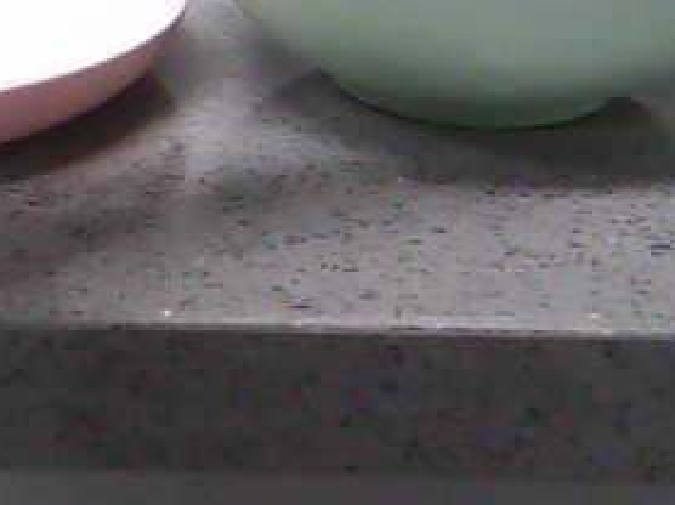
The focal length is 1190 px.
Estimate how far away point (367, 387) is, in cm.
25.5
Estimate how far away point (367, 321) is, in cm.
25.1
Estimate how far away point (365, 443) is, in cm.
26.1
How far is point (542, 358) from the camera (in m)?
0.251
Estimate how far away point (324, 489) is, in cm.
29.1
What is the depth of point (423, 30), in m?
0.288
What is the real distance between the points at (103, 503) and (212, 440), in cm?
4.7
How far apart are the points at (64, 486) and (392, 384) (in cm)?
8.8
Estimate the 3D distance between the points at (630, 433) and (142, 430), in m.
0.106
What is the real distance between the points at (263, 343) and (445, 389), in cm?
4.1
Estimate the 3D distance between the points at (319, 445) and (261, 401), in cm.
1.7
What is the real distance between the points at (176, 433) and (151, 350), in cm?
2.2
